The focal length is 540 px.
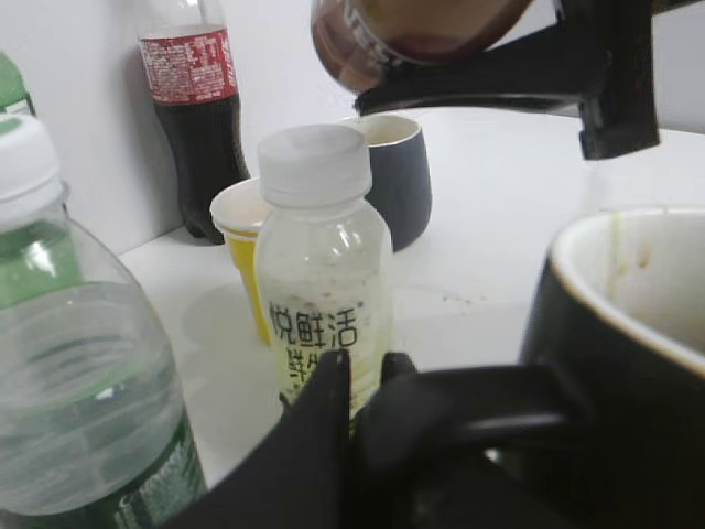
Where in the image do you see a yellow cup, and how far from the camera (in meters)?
(245,254), 0.289 meters

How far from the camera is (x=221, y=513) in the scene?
0.062 meters

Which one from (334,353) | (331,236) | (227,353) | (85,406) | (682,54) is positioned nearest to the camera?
(334,353)

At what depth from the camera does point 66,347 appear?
137 millimetres

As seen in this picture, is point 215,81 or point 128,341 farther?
point 215,81

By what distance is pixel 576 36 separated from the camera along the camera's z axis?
0.150m

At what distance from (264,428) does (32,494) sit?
0.128 meters

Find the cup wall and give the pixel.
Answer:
(617, 365)

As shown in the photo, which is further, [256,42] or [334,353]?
[256,42]

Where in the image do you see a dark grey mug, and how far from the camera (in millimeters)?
(396, 177), 378 millimeters

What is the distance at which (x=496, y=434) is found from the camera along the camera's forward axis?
0.067m

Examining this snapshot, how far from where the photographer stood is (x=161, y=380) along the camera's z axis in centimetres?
15.9

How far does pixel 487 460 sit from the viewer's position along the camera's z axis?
73 mm

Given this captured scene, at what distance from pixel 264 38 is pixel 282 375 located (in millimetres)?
381

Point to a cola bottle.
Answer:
(199, 110)

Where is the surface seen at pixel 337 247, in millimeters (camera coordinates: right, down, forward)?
(-5, 1, 179)

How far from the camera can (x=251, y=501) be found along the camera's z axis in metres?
0.065

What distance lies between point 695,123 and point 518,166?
250mm

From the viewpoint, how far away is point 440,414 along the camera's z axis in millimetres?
69

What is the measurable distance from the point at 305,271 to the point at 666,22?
0.619m

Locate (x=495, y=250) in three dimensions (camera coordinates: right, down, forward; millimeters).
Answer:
(104, 4, 398)
